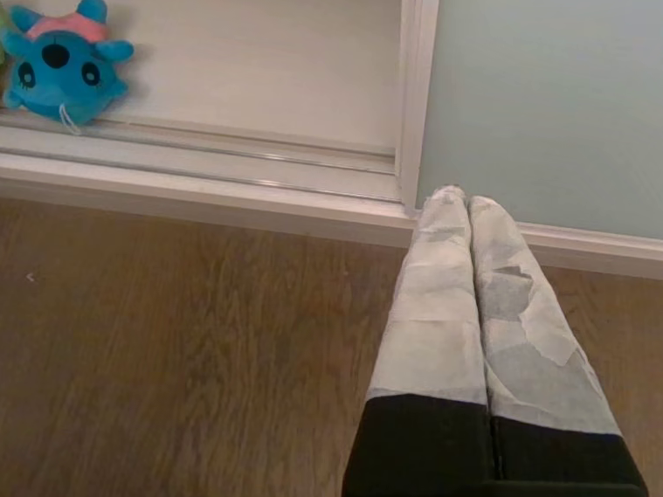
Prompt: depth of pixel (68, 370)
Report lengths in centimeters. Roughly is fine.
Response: 75 cm, roughly.

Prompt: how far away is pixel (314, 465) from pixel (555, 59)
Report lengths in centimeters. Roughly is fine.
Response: Around 52 cm, point to point.

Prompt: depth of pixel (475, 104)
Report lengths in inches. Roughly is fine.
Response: 21 in.

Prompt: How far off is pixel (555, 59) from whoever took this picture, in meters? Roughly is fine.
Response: 0.45 m, roughly.

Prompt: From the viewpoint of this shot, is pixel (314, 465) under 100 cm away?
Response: yes

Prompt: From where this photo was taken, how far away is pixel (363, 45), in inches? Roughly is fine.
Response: It's about 33 in away.

